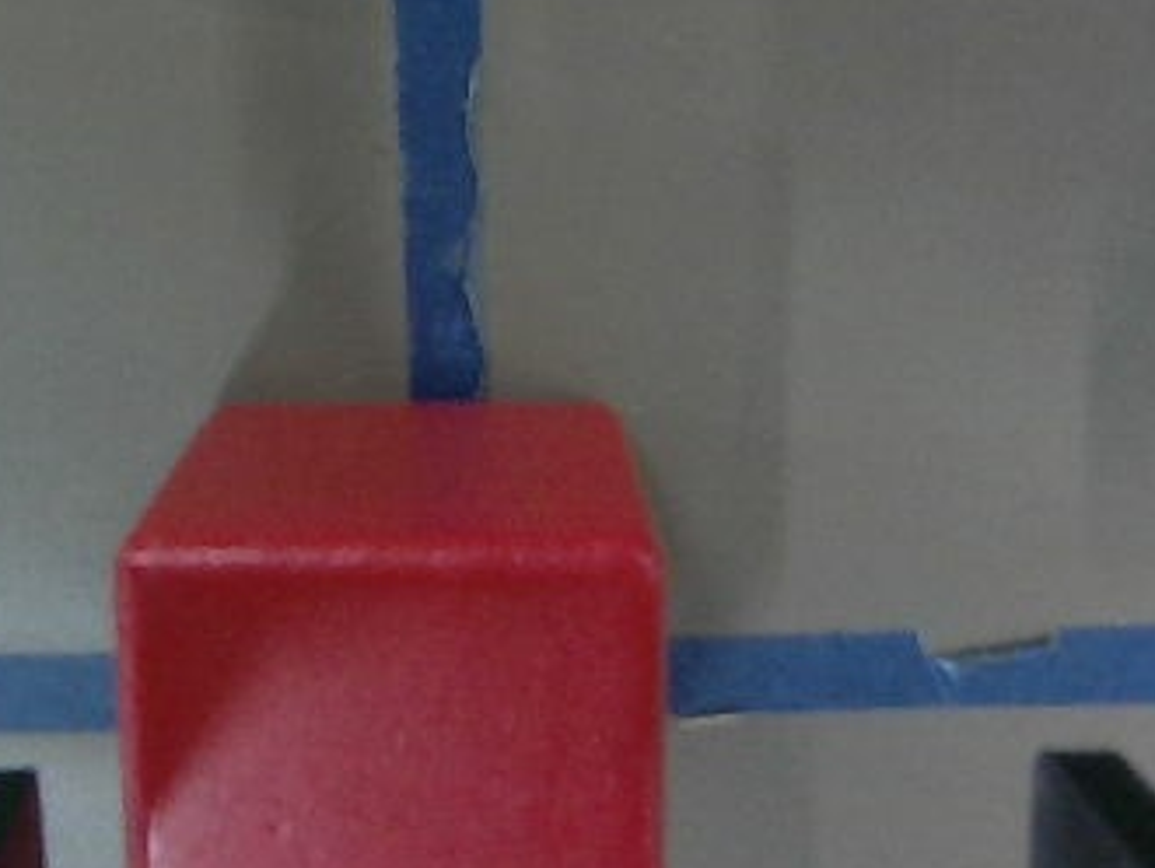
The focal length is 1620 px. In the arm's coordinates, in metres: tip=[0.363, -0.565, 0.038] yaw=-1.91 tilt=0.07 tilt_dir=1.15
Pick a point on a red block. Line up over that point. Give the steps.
Red block: at (393, 610)
Going straight down, the gripper lands at: (529, 807)
Error right in the picture ≈ -0.012 m
Error up in the picture ≈ 0.025 m
Picture right, in the arm's axes = (cos(yaw), sin(yaw)) = (cos(-1.91), sin(-1.91)) = (-0.333, -0.943)
Picture up, in the arm's axes = (-sin(yaw), cos(yaw)) = (0.943, -0.333)
Move = error right × picture right + error up × picture up = -0.012 × (-0.333, -0.943) + 0.025 × (0.943, -0.333) = (0.028, 0.003) m
New position = tip + move = (0.363, -0.565) + (0.028, 0.003) = (0.391, -0.562) m
Distance to move = √(0.028² + 0.003²) = 0.028 m
Lined up to begin with (within 0.02 m)? 0.028 ≥ 0.02, so no
